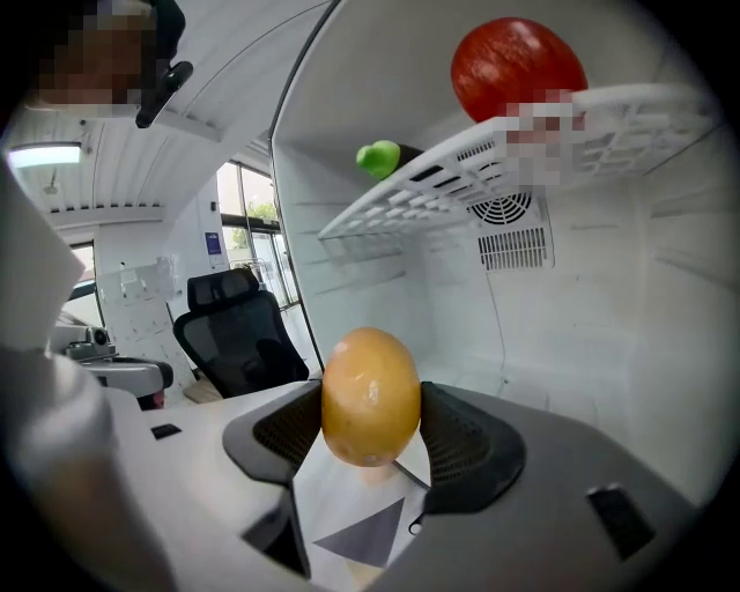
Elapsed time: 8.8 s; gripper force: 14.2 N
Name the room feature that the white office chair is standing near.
The office chair is black, near windows.
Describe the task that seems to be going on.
A gripper seems to be putting a yellow-orange fruit into a fridge or taking it out.
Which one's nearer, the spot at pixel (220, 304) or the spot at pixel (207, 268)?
the spot at pixel (220, 304)
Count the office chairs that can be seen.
There is one office chair.
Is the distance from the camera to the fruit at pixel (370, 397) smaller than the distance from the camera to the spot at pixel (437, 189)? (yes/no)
yes
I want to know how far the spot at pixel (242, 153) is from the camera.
about 116.4 inches
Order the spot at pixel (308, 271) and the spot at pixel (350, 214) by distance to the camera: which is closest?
the spot at pixel (350, 214)
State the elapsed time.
8.8 s
